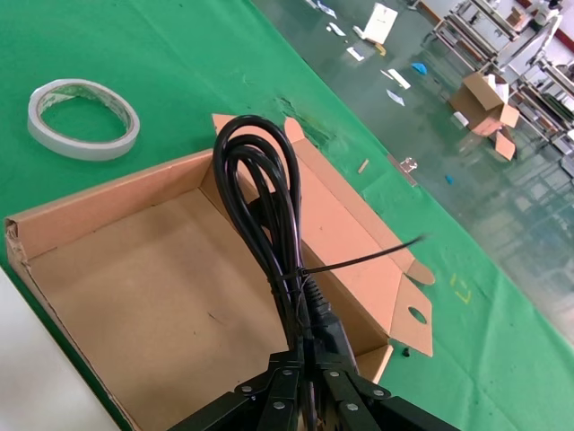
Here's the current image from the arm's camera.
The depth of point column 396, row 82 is 3.7 m.
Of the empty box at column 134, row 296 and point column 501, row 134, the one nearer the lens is the empty box at column 134, row 296.
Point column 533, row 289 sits 2.8 m from the camera.
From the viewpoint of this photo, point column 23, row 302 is 0.2 m away.
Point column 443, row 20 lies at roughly 5.7 m from the camera.
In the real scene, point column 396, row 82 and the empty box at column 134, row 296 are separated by 4.0 m, point to point.
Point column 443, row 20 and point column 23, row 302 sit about 6.9 m from each other.
